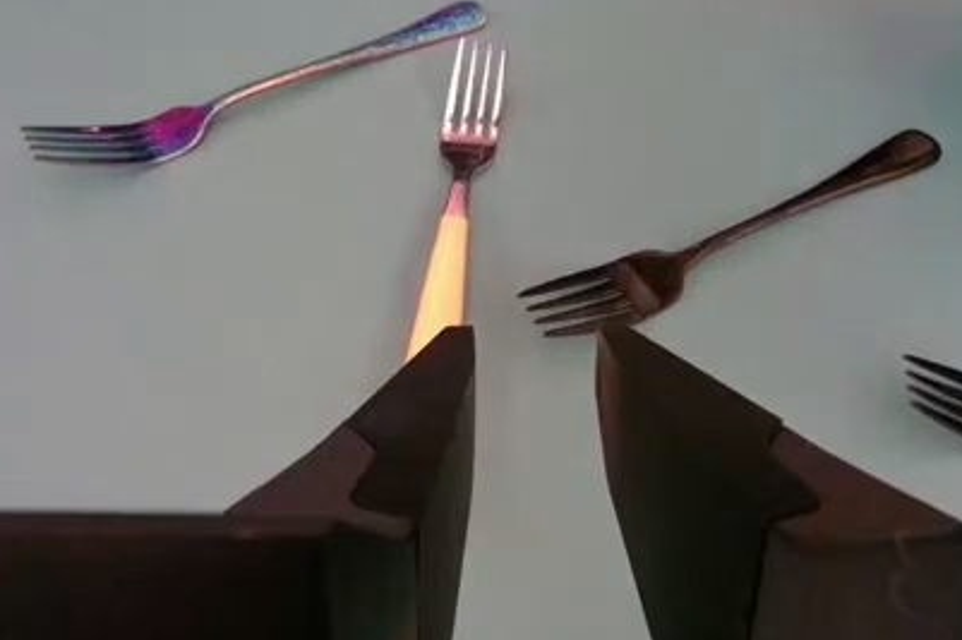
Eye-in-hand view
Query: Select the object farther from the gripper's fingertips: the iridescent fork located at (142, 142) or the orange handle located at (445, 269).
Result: iridescent fork
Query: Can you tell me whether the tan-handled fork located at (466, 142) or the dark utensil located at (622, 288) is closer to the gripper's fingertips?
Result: dark utensil
